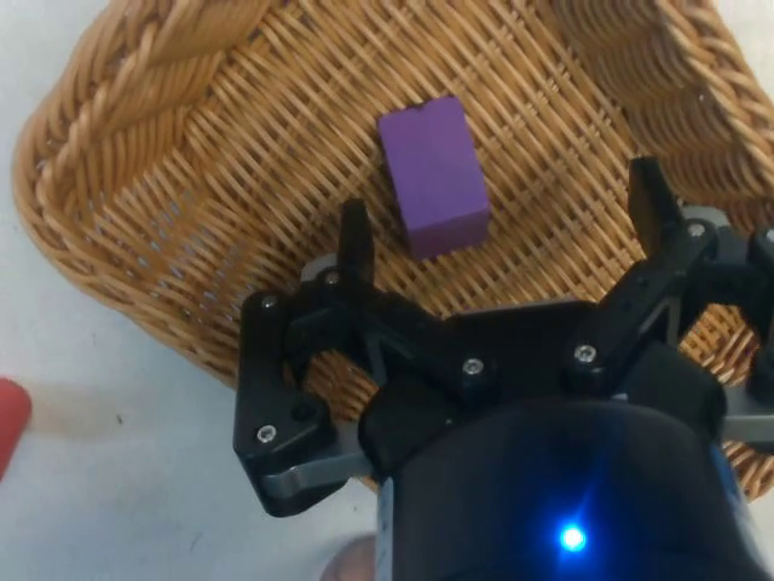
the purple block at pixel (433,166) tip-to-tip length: 5.4 centimeters
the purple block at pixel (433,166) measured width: 3.0 centimeters
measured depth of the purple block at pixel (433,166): 25.5 centimeters
